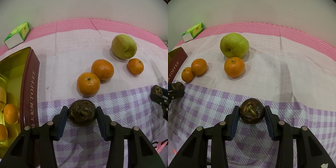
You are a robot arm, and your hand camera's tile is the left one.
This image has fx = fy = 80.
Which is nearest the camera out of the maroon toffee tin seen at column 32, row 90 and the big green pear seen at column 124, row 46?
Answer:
The closer one is the maroon toffee tin.
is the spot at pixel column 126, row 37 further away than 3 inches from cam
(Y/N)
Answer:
Y.
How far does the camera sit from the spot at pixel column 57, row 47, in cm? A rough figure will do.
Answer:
Looks like 20 centimetres.
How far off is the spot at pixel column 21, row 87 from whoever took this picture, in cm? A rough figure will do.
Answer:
That's 9 centimetres.
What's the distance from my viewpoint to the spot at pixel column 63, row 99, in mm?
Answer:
It's about 136 millimetres away.
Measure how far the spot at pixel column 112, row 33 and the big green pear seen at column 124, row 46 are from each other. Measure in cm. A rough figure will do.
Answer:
They're about 17 centimetres apart.
